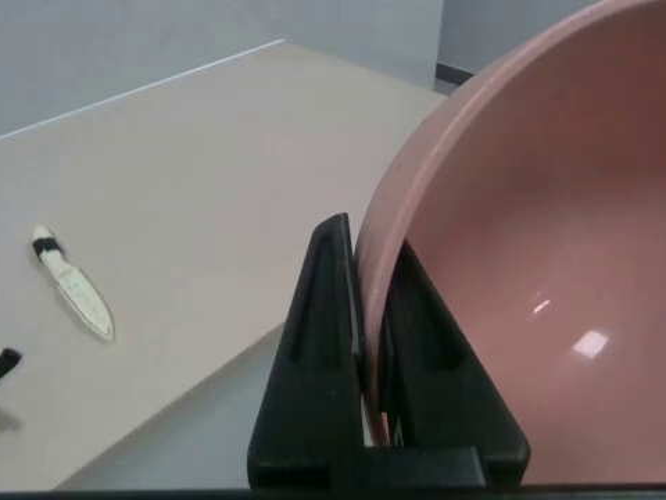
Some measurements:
What depth would a depth sensor at the camera report for the spot at pixel x=21, y=31? 65.7 centimeters
what is distance of the spot at pixel x=358, y=190 to the camera 58.4 centimeters
Could you estimate how far the spot at pixel x=72, y=449 is from the camera? 32.4 centimeters
Depth to the spot at pixel x=286, y=268, please. 47.0 centimeters
Between the spot at pixel x=21, y=31 and the spot at pixel x=72, y=449, how far is it? 63.5 centimeters
is the spot at pixel x=183, y=428 closer than 20 centimeters to the camera
(Y/N) N
